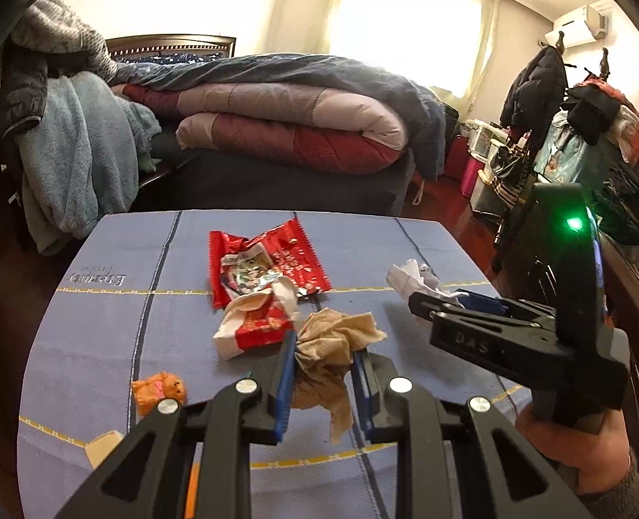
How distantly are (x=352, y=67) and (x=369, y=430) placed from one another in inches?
22.19

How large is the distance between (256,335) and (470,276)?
308 millimetres

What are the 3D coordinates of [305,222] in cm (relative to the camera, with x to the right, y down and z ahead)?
(-2.0, -5.1, 36.2)

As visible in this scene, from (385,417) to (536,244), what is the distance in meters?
1.262

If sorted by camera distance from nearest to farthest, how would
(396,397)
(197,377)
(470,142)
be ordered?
(396,397), (197,377), (470,142)

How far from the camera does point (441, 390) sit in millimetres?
195

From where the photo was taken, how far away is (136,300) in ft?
0.694

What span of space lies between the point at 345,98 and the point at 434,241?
0.996 ft

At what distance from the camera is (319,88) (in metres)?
0.438

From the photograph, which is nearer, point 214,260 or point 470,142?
point 214,260

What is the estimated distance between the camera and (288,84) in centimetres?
45.3

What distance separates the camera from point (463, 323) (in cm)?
12.3

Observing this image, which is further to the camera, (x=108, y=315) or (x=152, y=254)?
(x=152, y=254)

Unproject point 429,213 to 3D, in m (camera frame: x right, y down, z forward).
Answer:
(0.762, -0.322, 1.693)

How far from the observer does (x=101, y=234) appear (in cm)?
27.1

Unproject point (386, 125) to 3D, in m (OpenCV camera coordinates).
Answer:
(0.114, -0.233, 0.402)

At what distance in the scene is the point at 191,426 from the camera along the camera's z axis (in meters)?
0.059

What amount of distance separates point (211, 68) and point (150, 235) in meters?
0.491

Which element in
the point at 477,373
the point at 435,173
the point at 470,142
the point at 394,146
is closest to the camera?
the point at 477,373

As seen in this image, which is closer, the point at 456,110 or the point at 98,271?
the point at 98,271

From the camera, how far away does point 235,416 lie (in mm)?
60

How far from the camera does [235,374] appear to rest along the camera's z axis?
0.182 metres

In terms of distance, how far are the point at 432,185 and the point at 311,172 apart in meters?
2.017
